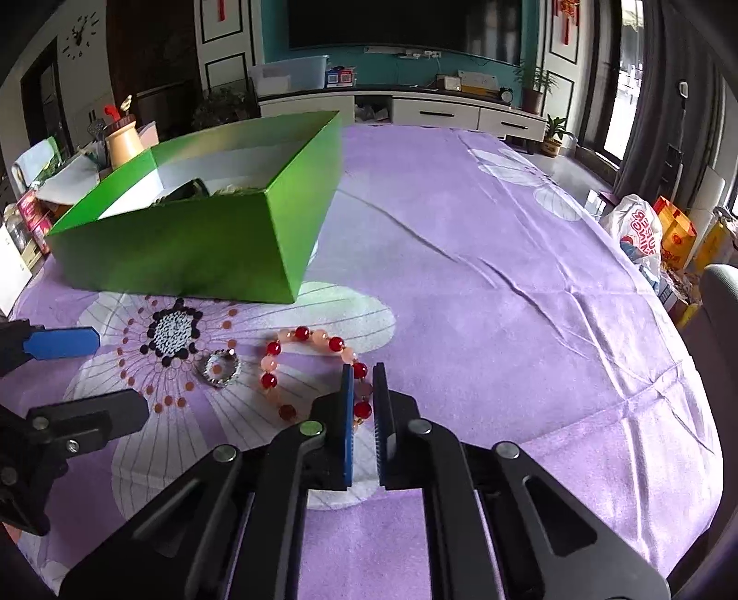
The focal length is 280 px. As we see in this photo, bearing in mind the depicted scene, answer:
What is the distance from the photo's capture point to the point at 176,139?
10.24 inches

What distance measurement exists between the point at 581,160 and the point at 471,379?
2924 millimetres

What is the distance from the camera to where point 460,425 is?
4.51 inches

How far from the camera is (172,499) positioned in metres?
0.043

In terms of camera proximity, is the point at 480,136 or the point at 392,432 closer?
the point at 392,432

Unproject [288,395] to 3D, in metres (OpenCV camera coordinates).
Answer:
(-0.037, 0.046, 0.127)

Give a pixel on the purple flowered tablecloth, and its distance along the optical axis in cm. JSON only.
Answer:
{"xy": [507, 277], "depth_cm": 17.9}

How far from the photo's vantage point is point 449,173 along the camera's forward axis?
299 millimetres

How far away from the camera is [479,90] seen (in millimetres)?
1552

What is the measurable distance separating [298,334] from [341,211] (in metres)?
0.131

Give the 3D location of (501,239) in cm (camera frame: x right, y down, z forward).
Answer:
(11.1, -5.0, 21.0)

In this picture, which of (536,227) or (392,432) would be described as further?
(536,227)

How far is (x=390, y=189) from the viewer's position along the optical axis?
26.7 centimetres

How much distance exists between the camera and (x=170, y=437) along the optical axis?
10.7cm

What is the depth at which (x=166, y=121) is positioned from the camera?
86.43 inches

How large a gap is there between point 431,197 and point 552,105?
2.508 metres

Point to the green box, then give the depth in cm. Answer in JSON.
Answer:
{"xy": [184, 249], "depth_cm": 13.6}

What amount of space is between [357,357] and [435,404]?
45 millimetres

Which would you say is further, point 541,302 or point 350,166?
point 350,166
